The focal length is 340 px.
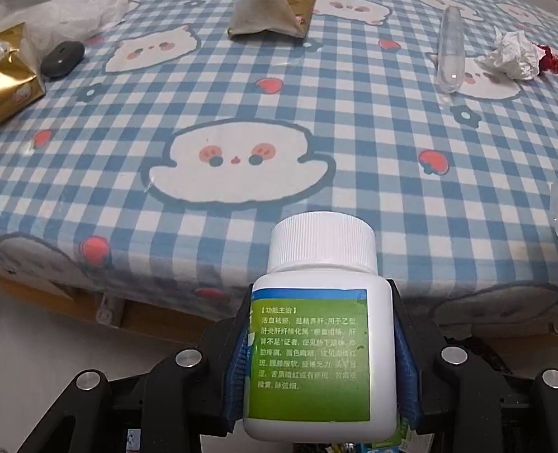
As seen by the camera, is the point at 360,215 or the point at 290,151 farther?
the point at 290,151

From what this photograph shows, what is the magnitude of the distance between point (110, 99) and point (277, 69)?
0.15 metres

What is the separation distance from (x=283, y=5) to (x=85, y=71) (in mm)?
217

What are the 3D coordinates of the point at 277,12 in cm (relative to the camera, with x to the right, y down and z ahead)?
(-0.7, -19.7, 27.5)

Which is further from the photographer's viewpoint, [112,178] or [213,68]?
[213,68]

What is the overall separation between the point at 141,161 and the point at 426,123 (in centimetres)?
21.8

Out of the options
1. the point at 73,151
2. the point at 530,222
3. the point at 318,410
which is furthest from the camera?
the point at 73,151

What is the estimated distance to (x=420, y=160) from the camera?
22.5 centimetres

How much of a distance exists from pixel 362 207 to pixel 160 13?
0.36 m

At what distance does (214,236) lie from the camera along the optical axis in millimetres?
198

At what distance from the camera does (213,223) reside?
20.2 centimetres

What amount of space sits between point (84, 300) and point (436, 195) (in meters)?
0.52

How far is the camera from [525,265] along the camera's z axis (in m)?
0.18

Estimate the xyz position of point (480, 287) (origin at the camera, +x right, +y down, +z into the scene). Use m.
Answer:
(0.119, 0.038, 0.179)

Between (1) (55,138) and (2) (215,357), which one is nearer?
(2) (215,357)

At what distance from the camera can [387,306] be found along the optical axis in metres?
0.09

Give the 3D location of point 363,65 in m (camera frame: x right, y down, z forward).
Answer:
(0.075, -0.148, 0.285)

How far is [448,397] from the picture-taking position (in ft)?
0.20

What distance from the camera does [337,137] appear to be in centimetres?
23.6

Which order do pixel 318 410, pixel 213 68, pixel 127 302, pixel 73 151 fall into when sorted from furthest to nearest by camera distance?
pixel 127 302, pixel 213 68, pixel 73 151, pixel 318 410

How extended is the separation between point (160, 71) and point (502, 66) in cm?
33.8

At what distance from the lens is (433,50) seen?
1.008ft

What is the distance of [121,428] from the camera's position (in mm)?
68
